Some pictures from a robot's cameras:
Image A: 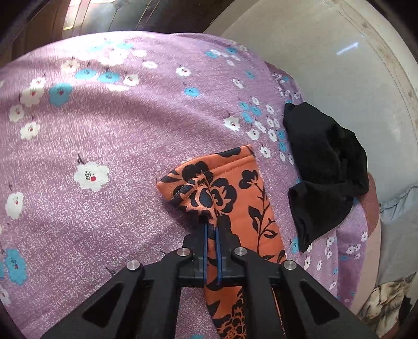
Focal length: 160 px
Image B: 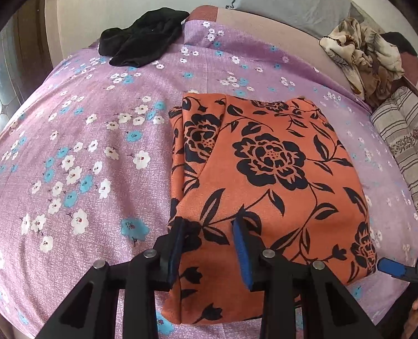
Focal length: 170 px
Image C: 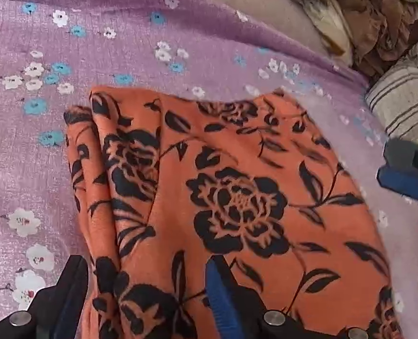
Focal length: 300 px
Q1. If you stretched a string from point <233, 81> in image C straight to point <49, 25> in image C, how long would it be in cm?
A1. around 27.7 cm

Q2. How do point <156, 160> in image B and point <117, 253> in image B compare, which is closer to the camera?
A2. point <117, 253> in image B

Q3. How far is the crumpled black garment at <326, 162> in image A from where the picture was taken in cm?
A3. around 19.7 cm

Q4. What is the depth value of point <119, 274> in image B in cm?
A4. around 6.1 cm

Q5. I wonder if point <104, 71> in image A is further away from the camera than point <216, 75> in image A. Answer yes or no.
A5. no

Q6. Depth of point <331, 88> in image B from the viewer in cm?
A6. around 46.3 cm

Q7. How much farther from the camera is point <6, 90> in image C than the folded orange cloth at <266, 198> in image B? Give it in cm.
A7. 11.0 cm

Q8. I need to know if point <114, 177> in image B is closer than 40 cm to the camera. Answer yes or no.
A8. yes

